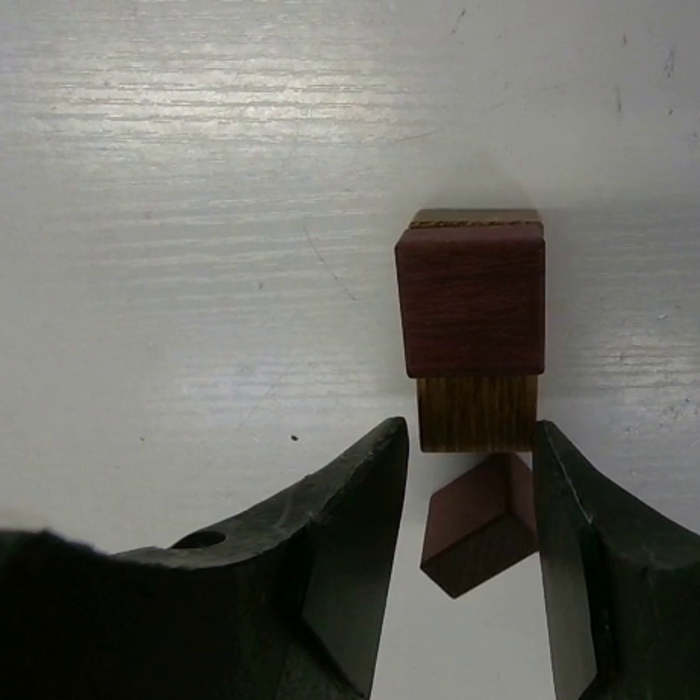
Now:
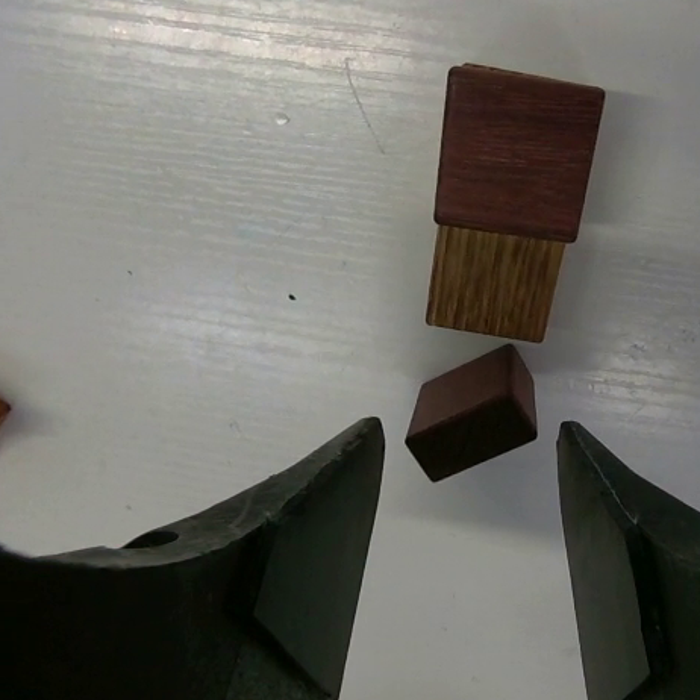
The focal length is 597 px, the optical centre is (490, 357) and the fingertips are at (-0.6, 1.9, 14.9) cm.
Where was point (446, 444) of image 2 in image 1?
[459, 562]
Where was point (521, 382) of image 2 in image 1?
[522, 490]
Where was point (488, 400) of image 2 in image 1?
[492, 520]
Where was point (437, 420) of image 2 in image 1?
[447, 543]
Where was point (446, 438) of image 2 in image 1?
[458, 556]
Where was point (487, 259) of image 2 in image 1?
[467, 389]
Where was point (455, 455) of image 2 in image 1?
[469, 572]
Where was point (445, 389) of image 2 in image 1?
[452, 508]
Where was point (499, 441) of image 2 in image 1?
[506, 556]
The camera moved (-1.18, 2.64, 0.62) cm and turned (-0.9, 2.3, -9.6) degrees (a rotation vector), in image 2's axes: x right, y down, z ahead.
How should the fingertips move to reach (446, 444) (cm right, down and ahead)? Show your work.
In image 1: (459, 562)
Lens distortion: small
Without the rotation = (459, 562) rotated by (0.9, -2.3, 9.6) degrees = (402, 542)
Parallax in y = 542 - 444 = 98 px
Pixels from centre = 542 - 357 = 185 px
Depth = (focal length * move down - pixels from centre * move ahead) / parallax = (597 * 2.64 - 185 * 0.62) / 98 = (1576.08 - 114.7) / 98 = 1461.38 / 98 = 14.9 cm
Right of the camera = (x - centre x) * depth / focal length = (446 - 490) * 14.9 / 597 = -1.1 cm
Down from the camera = (y - centre y) * depth / focal length = (444 - 357) * 14.9 / 597 = 2.2 cm
From the fingertips = (right, down, depth) - fingertips = (-1.1, 2.2, 14.9) - (-0.6, 1.9, 14.9) = (-0.5, 0.3, 0.0) cm
Would closing now pinch that exact spot? yes
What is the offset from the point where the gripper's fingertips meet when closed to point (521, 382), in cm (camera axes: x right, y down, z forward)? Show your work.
In image 1: (522, 490)
Lens distortion: small
Without the rotation = (522, 490) rotated by (0.9, -2.3, 9.6) degrees = (476, 482)
Parallax in y = 482 - 382 = 100 px
Pixels from centre = 482 - 357 = 125 px
Depth = (focal length * move down - pixels from centre * move ahead) / parallax = (597 * 2.64 - 125 * 0.62) / 100 = (1576.08 - 77.5) / 100 = 1498.58 / 100 = 15.0 cm
Right of the camera = (x - centre x) * depth / focal length = (521 - 490) * 15.0 / 597 = 0.8 cm
Down from the camera = (y - centre y) * depth / focal length = (382 - 357) * 15.0 / 597 = 0.6 cm
From the fingertips = (right, down, depth) - fingertips = (0.8, 0.6, 15.0) - (-0.6, 1.9, 14.9) = (1.4, -1.3, 0.1) cm
Would closing now pinch that exact spot? maybe
